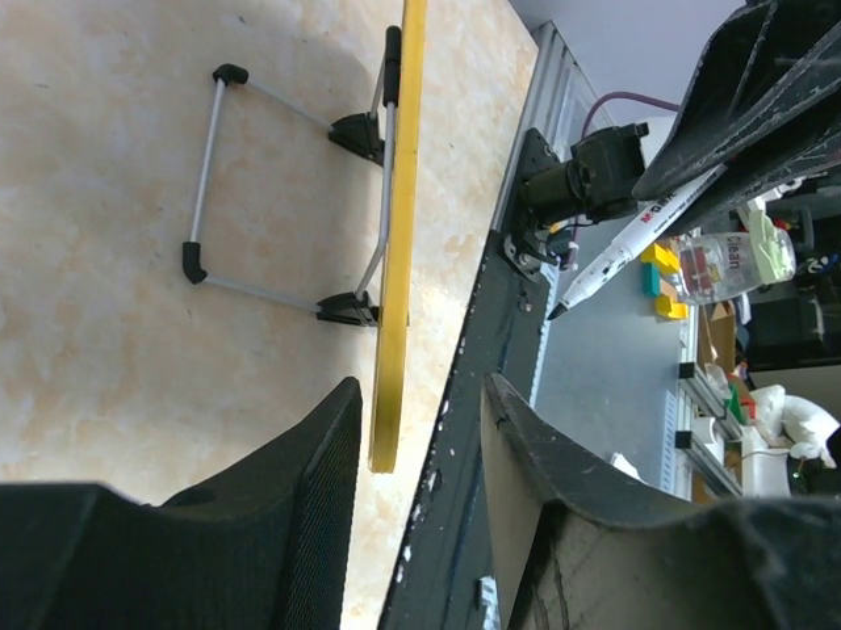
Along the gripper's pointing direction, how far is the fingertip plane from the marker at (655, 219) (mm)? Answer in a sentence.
Measured along the approach axis, the fingertips are short of the marker at (655, 219) by 70 mm.
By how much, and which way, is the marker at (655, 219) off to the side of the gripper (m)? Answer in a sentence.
To line the gripper up with the marker at (655, 219), it needs to move 0.080 m right.
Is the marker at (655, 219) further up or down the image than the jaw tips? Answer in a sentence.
The marker at (655, 219) is further up in the image.
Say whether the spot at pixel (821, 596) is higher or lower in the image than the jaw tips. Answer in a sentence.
In the image, the spot at pixel (821, 596) appears lower than the jaw tips.
